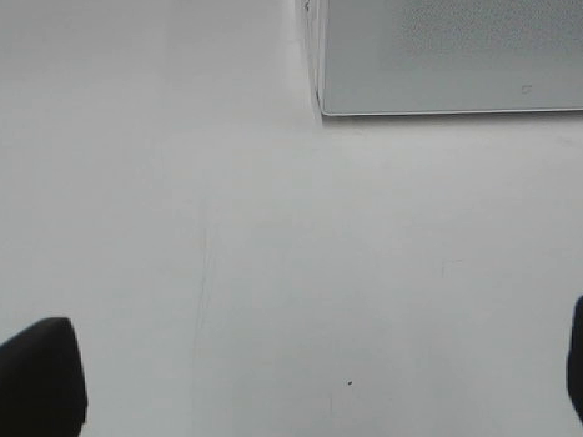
camera-to-pixel [244, 241] distance	46.1 centimetres
pixel [338, 139] depth from viewpoint	53.2 centimetres
Euclidean distance pixel [93, 295] to pixel [66, 100]	21.6 centimetres
